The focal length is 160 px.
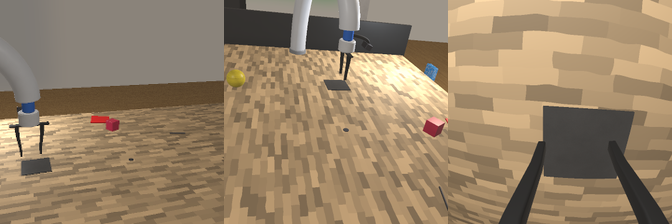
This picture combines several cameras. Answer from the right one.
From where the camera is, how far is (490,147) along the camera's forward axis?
19.5 centimetres

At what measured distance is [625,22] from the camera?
0.13 m

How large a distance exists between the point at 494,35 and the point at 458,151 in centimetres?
17.0

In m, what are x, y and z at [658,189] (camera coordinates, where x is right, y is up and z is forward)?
(0.161, -0.128, 0.212)

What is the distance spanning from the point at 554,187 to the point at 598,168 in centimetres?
7.1

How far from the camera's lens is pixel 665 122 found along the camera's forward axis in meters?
0.17

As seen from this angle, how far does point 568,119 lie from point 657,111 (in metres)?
0.10

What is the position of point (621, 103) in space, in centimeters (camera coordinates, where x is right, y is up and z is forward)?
(6.4, 0.9, 16.2)

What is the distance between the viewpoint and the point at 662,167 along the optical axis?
194 millimetres

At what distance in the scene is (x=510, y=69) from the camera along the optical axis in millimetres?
156

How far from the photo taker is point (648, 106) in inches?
6.34

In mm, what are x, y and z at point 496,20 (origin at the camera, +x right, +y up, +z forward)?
(-64, 92, 137)

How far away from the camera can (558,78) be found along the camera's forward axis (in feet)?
0.52

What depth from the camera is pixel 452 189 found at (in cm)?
24.6

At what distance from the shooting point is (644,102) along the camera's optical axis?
0.16m
